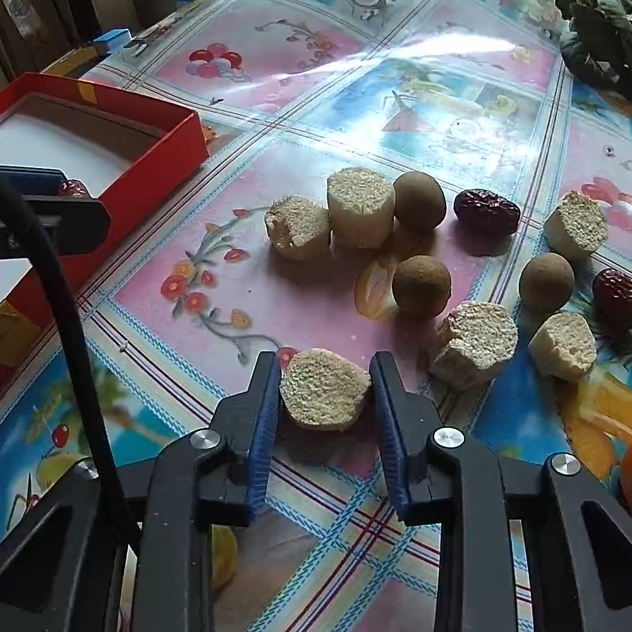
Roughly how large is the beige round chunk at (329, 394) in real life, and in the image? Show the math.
True span: about 2.5 cm
Edges: (283, 377), (362, 407)
Apparent span = sqrt((362 - 283)^2 + (407 - 377)^2) = 85 px
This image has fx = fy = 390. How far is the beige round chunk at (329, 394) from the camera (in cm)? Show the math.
Distance = focal length * true span / apparent span = 390 * 2.5 / 85 = 11.5 cm
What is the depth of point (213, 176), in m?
0.196
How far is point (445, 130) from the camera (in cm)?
20.9
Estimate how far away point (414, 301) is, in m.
0.131
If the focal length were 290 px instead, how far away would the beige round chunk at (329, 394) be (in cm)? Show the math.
Distance = focal length * true span / apparent span = 290 * 2.5 / 85 = 8.5 cm
